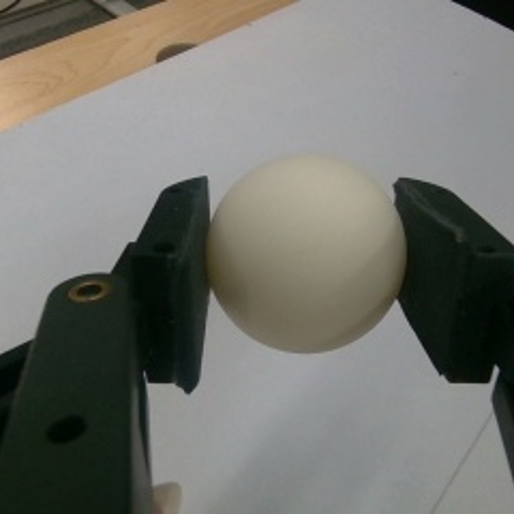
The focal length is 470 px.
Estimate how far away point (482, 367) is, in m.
0.088
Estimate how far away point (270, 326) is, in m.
0.099
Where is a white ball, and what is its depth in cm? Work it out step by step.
Location: (305, 251)
Edge pixels: (208, 254), (405, 254)
Apparent span = 405 - 208 = 197 px
True span ≈ 4.4 cm
Depth = focal length × true span / apparent span = 470 × 4.4 / 197 = 10.5 cm
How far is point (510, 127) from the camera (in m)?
0.343
